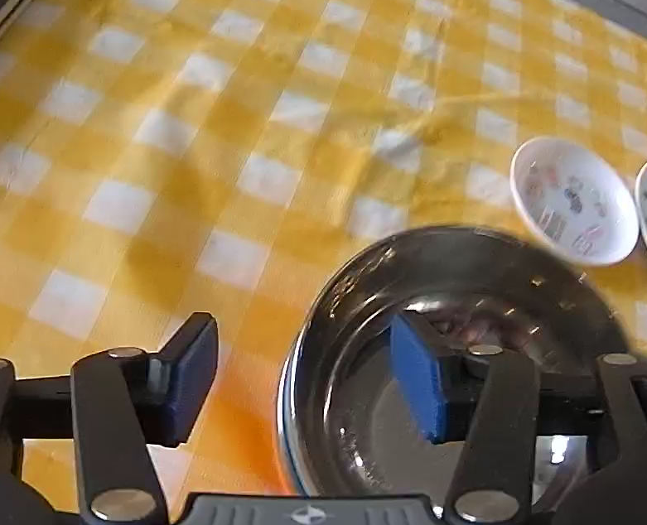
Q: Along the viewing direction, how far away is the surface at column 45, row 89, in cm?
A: 32
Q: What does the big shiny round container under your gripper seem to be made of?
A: Metal, likely stainless steel
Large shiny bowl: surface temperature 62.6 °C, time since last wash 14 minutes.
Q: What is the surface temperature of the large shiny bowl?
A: 62.6 °C
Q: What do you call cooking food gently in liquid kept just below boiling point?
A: Simmering
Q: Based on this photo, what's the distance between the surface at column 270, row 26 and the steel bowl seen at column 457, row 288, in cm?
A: 26
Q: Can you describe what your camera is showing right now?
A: I'm looking down at a surface covered with a yellow and white checked cloth. A shiny metal bowl sits partly beneath my gripper, whose dark fingers have blue pads. To the right there is a small white bowl with a printed design inside, and the edge of another white item is just in view.
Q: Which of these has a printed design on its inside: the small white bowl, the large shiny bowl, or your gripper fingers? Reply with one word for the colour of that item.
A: White
